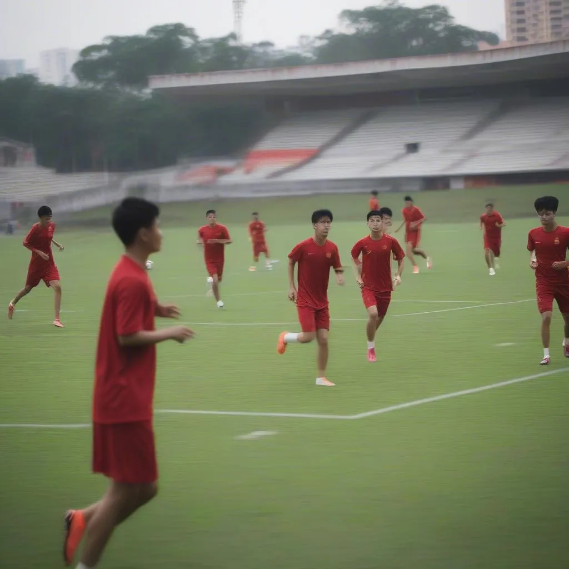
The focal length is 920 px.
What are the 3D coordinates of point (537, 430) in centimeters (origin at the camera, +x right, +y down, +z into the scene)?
(208, 120, 753)

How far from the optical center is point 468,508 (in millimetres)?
5668

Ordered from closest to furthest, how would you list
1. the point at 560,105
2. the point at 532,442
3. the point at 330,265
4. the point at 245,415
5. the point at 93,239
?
the point at 532,442
the point at 245,415
the point at 330,265
the point at 93,239
the point at 560,105

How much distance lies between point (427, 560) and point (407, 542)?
0.29 metres

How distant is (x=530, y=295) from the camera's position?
17875 mm

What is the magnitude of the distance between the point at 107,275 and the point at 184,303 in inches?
312

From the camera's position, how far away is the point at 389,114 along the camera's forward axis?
214 feet

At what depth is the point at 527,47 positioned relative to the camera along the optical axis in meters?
57.1

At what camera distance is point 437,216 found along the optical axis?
48969 millimetres

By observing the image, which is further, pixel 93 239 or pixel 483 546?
pixel 93 239

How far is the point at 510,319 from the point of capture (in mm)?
14562

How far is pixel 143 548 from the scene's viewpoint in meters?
5.20

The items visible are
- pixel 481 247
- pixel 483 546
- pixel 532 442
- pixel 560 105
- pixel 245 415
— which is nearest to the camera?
pixel 483 546

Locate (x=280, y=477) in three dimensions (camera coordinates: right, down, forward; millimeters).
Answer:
(-25, 1358, 6457)

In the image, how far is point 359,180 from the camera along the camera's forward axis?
5609cm

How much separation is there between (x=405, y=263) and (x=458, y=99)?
129 ft

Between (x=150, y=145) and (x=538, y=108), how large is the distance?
96.3ft

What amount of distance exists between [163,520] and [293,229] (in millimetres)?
40384

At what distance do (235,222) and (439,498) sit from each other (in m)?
47.0

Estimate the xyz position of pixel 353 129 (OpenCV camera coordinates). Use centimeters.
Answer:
(490, -1105, 6538)

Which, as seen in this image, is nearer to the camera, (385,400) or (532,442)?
(532,442)

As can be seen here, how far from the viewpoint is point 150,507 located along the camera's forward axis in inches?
234
